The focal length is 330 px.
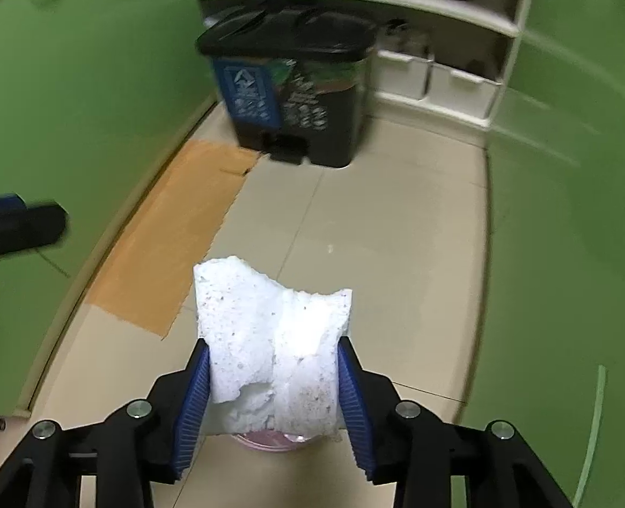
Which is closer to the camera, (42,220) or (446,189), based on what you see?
(42,220)

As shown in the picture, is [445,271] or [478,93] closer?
[445,271]

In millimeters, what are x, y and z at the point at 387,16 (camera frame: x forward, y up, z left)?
(851, 770, -271)

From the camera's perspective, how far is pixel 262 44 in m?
0.601

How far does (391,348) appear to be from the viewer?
65.3cm

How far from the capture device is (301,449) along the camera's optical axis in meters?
0.553

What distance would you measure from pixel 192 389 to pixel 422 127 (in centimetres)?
109.0

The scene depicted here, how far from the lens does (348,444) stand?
1.828ft

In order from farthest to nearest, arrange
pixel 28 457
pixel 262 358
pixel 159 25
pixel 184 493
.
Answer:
pixel 159 25 → pixel 184 493 → pixel 262 358 → pixel 28 457

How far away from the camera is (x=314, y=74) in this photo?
643 mm

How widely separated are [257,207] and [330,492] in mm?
690

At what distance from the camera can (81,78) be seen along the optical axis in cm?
51.5

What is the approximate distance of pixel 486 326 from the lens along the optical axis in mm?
607

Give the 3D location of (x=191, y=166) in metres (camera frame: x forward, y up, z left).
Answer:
(0.933, 0.273, 0.362)

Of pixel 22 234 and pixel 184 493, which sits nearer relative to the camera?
pixel 22 234

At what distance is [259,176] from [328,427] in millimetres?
853

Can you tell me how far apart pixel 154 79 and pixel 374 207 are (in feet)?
2.290

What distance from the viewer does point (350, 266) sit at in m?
0.751

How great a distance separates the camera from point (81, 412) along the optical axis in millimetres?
570

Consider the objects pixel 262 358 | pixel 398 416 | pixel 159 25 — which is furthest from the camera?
pixel 159 25

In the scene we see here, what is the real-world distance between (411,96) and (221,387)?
103.8 centimetres

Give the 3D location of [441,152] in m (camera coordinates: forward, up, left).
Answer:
(0.933, 0.311, -0.404)

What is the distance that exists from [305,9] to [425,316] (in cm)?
81.7
